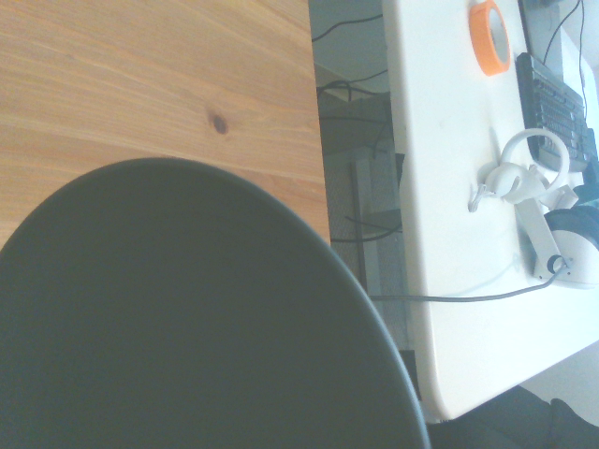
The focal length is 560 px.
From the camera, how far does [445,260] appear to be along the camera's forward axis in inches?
24.76

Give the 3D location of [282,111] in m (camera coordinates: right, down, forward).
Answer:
(-0.012, -0.096, 0.454)

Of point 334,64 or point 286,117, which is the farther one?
point 334,64

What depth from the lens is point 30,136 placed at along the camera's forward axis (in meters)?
0.28

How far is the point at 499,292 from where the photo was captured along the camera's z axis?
2.459ft

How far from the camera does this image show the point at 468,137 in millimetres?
734

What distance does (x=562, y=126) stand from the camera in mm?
1054

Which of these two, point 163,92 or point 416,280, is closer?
point 163,92

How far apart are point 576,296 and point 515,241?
31.8cm

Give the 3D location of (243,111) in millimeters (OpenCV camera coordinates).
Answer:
(-39, -88, 415)

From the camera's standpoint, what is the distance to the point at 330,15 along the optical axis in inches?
56.56

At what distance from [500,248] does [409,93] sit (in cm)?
28.5

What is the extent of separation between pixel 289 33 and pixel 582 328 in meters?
0.87

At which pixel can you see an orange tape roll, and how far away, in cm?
[486,36], 77.8 cm

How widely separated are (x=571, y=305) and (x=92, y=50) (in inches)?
37.56

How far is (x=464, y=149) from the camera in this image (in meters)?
0.72

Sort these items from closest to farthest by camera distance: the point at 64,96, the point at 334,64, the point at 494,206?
the point at 64,96, the point at 494,206, the point at 334,64

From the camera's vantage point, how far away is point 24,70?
283mm
